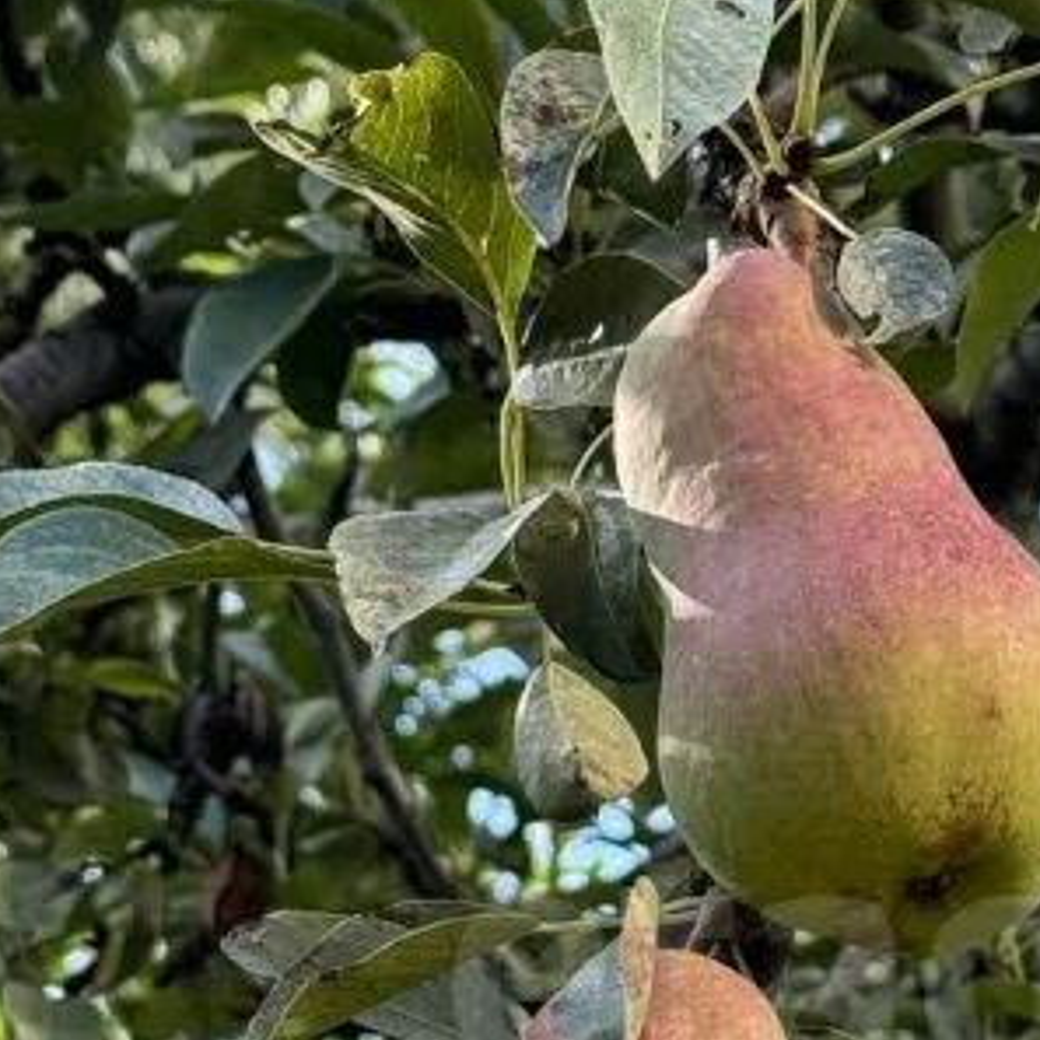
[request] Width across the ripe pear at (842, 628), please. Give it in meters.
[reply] 0.057 m
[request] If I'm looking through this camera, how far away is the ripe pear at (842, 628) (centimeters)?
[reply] 76.7 cm
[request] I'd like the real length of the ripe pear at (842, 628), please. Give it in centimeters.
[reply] 10.1 cm
